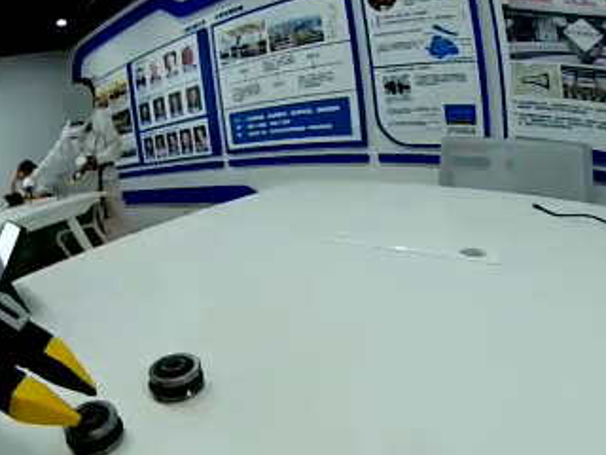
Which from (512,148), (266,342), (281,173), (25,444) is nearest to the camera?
(25,444)

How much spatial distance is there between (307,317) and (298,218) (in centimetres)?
44.5

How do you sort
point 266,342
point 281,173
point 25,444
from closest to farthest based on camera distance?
1. point 25,444
2. point 266,342
3. point 281,173

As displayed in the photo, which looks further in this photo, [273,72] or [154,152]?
[154,152]

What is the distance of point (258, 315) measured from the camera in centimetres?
39.9

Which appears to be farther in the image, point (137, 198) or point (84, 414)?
point (137, 198)

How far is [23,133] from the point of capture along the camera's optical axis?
352.2 cm

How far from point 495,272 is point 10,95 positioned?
4732mm

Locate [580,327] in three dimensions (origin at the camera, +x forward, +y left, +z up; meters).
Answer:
(0.313, -0.272, -0.083)

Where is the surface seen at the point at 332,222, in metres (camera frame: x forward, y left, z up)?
(0.765, -0.056, 0.010)

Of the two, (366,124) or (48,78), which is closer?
(366,124)

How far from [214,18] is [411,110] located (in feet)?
5.49

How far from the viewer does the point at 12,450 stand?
19.8 cm

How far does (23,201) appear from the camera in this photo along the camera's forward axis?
249.5 cm

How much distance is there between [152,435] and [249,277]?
29.2cm

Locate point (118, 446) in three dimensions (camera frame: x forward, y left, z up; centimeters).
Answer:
(21.4, 12.1, -14.1)

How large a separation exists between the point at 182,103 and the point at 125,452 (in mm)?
3351

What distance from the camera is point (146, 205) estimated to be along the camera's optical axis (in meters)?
3.84

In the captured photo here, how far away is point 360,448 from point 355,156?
7.862 ft

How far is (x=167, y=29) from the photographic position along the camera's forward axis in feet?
9.99

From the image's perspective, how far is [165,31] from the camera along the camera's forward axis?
3063 millimetres

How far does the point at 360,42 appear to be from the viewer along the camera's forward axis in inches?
88.72

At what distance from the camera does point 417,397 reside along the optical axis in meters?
0.25
